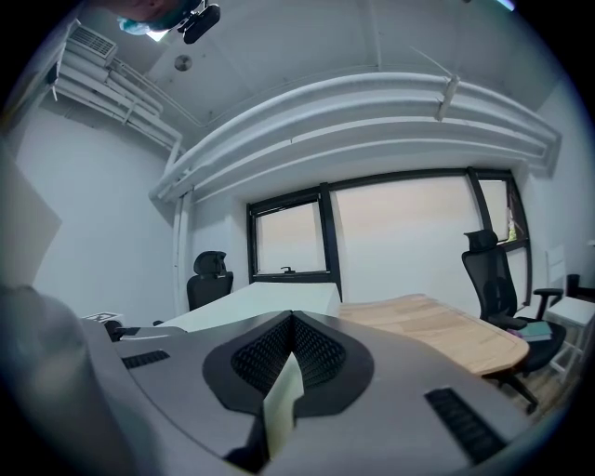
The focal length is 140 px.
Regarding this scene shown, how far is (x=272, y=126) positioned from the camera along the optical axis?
847 millimetres

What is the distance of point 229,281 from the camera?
1087 millimetres

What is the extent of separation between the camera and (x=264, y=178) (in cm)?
123.1

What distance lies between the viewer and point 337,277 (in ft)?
3.672

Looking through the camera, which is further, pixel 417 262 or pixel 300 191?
pixel 300 191

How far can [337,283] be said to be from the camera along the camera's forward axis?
1111 millimetres

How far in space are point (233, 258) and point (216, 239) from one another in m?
0.330

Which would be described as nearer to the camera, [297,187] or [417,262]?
[417,262]

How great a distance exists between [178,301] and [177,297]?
0.056m

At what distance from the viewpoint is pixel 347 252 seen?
46.59 inches

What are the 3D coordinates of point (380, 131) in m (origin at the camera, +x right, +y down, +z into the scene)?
(0.663, -0.871, 0.850)

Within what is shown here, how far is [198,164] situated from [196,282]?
1.187 metres

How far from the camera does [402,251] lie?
3.352ft

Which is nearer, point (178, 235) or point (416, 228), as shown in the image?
point (416, 228)

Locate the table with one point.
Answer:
(437,325)

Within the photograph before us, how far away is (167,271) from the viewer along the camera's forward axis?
131.1 cm

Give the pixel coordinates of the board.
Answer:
[271, 300]

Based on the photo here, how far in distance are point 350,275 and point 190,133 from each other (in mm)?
2905

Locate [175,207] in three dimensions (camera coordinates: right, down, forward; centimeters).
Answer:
(-172.6, -47.6, 160.2)
